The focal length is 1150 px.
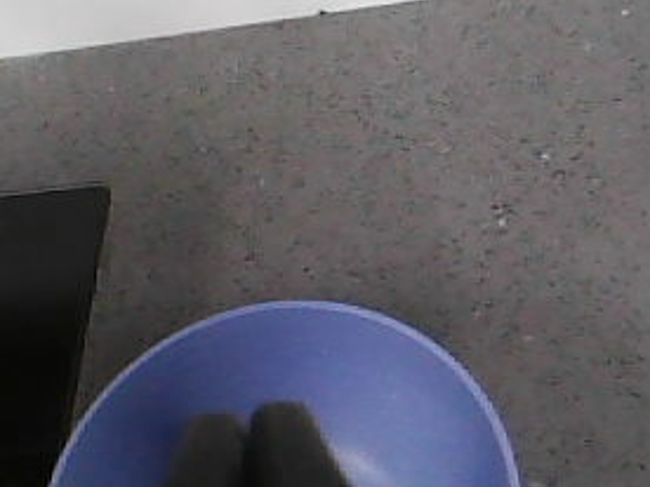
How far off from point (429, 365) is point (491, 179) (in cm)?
14.8

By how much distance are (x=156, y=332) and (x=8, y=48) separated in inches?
8.47

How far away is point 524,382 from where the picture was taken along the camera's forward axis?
444 mm

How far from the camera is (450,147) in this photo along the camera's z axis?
0.52 m

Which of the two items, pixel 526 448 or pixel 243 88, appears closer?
pixel 526 448

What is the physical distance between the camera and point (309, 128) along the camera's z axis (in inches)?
21.46

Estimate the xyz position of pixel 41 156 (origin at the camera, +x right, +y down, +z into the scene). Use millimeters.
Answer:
(-142, -44, 568)

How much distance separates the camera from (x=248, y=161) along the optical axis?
541mm

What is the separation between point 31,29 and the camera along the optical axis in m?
0.60

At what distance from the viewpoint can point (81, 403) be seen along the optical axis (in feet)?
1.56

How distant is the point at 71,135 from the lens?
22.55 inches

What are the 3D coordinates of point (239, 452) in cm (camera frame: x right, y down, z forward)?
(-0.8, 1.8, 10.2)

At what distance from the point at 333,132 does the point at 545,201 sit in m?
0.11

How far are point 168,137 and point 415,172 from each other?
126mm

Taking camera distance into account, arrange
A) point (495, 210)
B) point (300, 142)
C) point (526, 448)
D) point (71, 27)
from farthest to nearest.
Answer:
point (71, 27)
point (300, 142)
point (495, 210)
point (526, 448)

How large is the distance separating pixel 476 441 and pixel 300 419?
27.1 centimetres

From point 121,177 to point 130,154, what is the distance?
1.5 centimetres

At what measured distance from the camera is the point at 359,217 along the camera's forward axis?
1.668 feet

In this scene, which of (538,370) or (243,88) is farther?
(243,88)

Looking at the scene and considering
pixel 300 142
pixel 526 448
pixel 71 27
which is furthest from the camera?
pixel 71 27

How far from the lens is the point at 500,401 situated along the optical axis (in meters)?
0.44

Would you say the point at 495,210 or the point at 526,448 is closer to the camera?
the point at 526,448

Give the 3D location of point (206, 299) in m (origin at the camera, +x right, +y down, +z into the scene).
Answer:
(-0.051, 0.024, 0.497)
